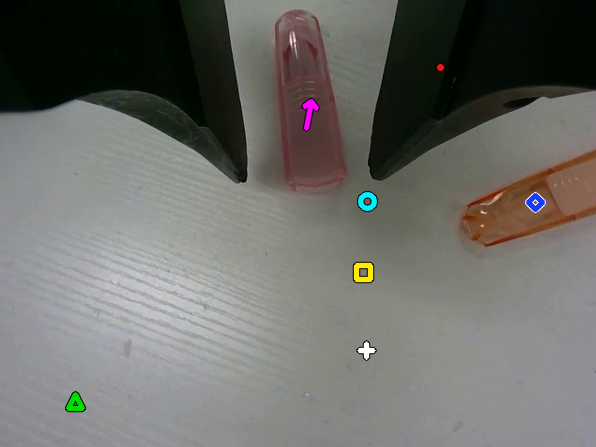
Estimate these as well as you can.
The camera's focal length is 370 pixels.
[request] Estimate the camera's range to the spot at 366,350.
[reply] Looking through the camera, the spot at 366,350 is about 15.7 centimetres away.
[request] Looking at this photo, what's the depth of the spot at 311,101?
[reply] In this image, the depth of the spot at 311,101 is roughly 17.0 centimetres.
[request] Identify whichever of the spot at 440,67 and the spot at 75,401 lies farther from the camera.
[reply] Between the spot at 440,67 and the spot at 75,401, the one lying at greater depth is the spot at 75,401.
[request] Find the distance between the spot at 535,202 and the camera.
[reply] In camera coordinates, the spot at 535,202 has a depth of 15.6 centimetres.
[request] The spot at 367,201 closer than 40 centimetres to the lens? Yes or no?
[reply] Yes
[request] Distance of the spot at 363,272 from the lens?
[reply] In this image, the depth of the spot at 363,272 is roughly 16.1 centimetres.
